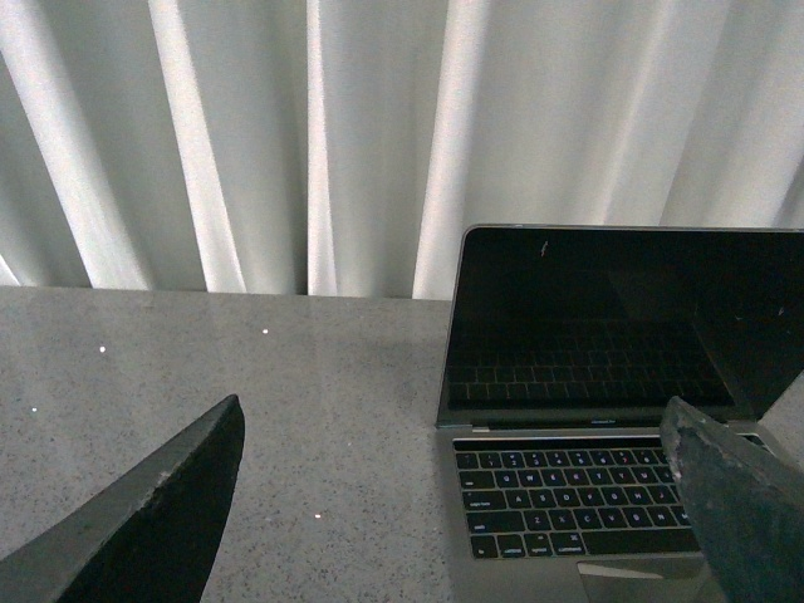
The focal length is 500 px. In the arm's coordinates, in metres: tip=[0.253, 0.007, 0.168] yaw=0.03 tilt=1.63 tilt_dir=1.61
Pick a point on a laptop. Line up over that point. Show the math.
Laptop: at (591, 415)
Where the gripper would land: below the image
Gap right in the image: about 0.161 m
Gap up in the image: about 0.264 m
Image right, in the arm's axes = (cos(yaw), sin(yaw)) = (cos(0.03), sin(0.03)) = (1.000, 0.030)
Image up, in the arm's axes = (-sin(yaw), cos(yaw)) = (-0.030, 1.000)
Move = gap right * image right + gap up * image up = 0.161 * (1.000, 0.030) + 0.264 * (-0.030, 1.000) = (0.153, 0.269) m
Goal = tip + move = (0.253, 0.007) + (0.153, 0.269) = (0.406, 0.276) m
Distance to move = sqrt(0.153^2 + 0.269^2) = 0.309 m
Lined up already (within 0.02 m)? 0.309 >= 0.02, so no
